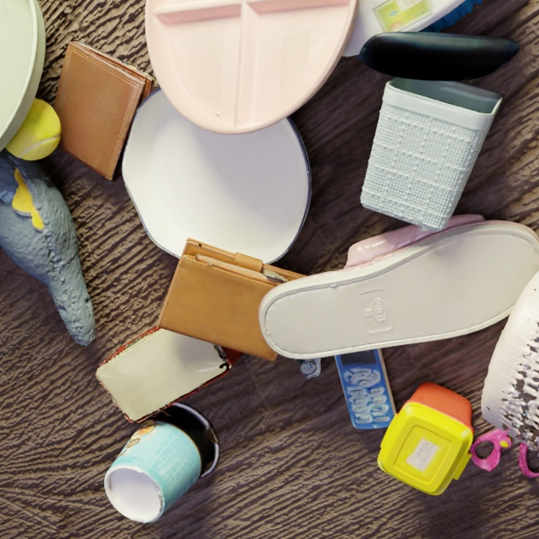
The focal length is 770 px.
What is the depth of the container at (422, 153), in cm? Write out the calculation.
Opposite edges: (451, 82), (404, 221)
Actual size: about 12.9 cm
Apparent size = sqrt((451 - 404)^2 + (221 - 82)^2) = 147 px
Distance = focal length * actual size / apparent size = 770 * 12.9 / 147 = 67.6 cm
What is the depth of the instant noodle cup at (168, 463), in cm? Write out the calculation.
Opposite edges: (113, 506), (208, 420)
Actual size: about 15.3 cm
Apparent size = sqrt((208 - 113)^2 + (506 - 420)^2) = 128 px
Distance = focal length * actual size / apparent size = 770 * 15.3 / 128 = 92.0 cm
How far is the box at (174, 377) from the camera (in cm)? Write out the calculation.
Opposite edges: (128, 420), (239, 352)
Actual size: about 14.9 cm
Apparent size = sqrt((239 - 128)^2 + (420 - 352)^2) = 130 px
Distance = focal length * actual size / apparent size = 770 * 14.9 / 130 = 88.3 cm
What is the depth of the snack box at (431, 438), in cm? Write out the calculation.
Opposite edges: (455, 392), (406, 484)
Actual size: about 10.6 cm
Apparent size = sqrt((455 - 406)^2 + (484 - 392)^2) = 104 px
Distance = focal length * actual size / apparent size = 770 * 10.6 / 104 = 78.5 cm
